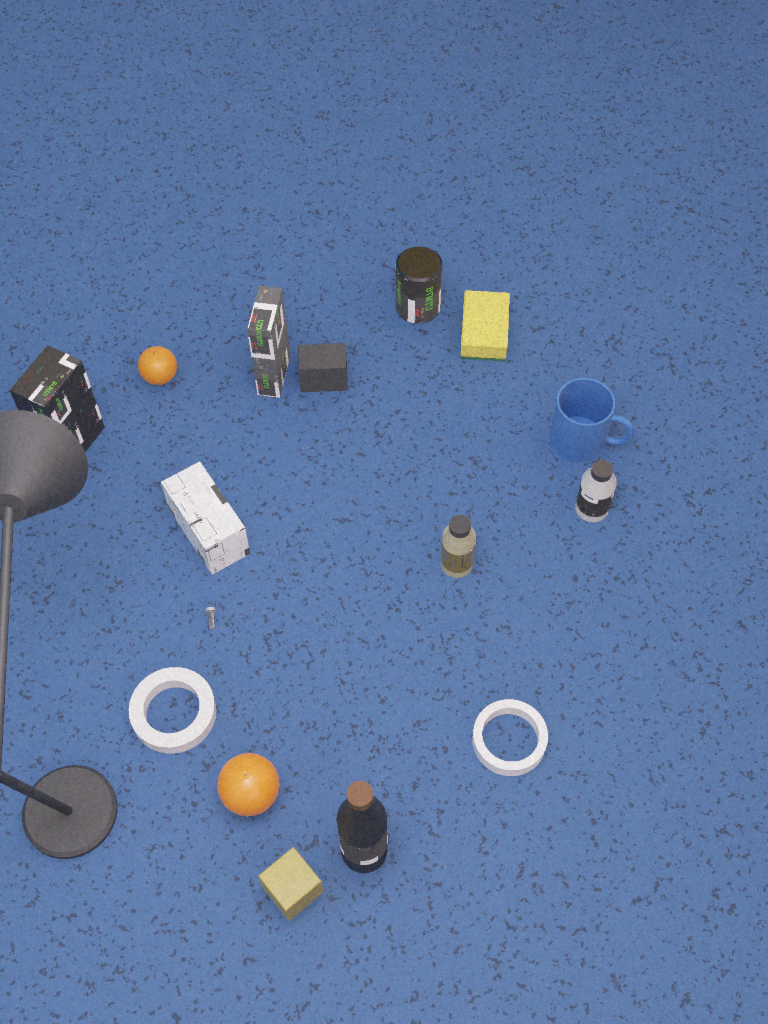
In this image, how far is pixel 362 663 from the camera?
1754 millimetres

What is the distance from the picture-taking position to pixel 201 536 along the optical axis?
1768mm

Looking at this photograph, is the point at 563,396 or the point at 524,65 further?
the point at 524,65

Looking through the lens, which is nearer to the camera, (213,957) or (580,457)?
(213,957)

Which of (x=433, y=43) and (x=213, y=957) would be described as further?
(x=433, y=43)

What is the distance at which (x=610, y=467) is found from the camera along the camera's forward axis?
5.857ft

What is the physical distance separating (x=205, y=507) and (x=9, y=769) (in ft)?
1.450

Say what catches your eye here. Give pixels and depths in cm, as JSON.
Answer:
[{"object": "bottle", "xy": [458, 547], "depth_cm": 174.8}, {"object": "cube", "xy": [291, 883], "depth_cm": 154.5}]

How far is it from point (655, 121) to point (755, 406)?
63.9 centimetres

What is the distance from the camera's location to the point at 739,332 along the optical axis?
2044mm

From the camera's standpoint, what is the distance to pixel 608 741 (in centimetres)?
169.4

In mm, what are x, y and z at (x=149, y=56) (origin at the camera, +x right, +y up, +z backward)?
(-445, 865, -2390)

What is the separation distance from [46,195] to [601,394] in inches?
41.12

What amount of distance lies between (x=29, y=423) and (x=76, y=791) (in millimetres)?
516

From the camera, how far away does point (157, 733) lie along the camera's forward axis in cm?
167.9

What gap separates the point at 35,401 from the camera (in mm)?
1775

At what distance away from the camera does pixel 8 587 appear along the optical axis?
1375 mm

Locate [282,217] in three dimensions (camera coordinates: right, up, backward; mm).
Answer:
(-176, 510, -2179)
